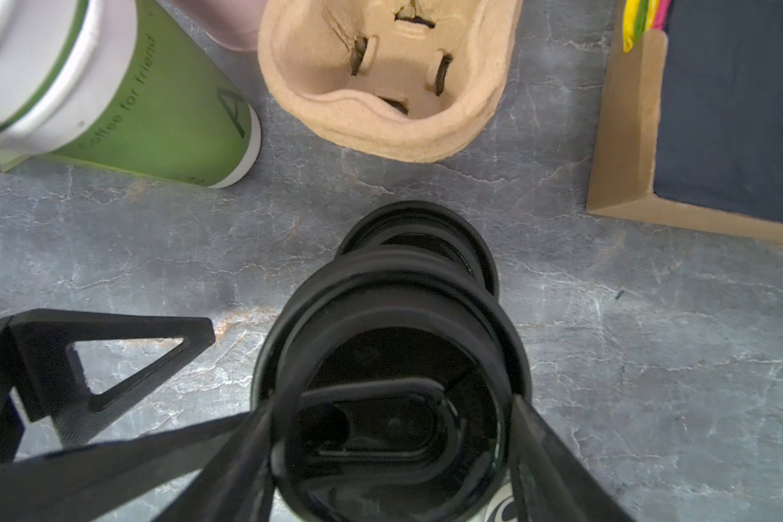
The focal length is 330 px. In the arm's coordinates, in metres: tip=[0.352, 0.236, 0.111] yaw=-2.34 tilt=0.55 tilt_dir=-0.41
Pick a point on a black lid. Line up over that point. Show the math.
Black lid: at (394, 354)
Where the gripper would land: (388, 418)
Gap right in the image ≈ 0.002 m
Gap up in the image ≈ 0.018 m
Image right, in the arm's axes = (cos(yaw), sin(yaw)) = (cos(-2.34), sin(-2.34)) = (-0.696, -0.718)
Image up, in the arm's axes = (-sin(yaw), cos(yaw)) = (0.718, -0.696)
Move = gap right × image right + gap up × image up = 0.002 × (-0.696, -0.718) + 0.018 × (0.718, -0.696) = (0.012, -0.014) m
Target = tip + move = (0.352, 0.236) + (0.012, -0.014) = (0.364, 0.222) m
Distance to move = √(0.012² + (-0.014)²) = 0.018 m
Lined up to begin with (within 0.02 m)? 0.018 < 0.02, so yes
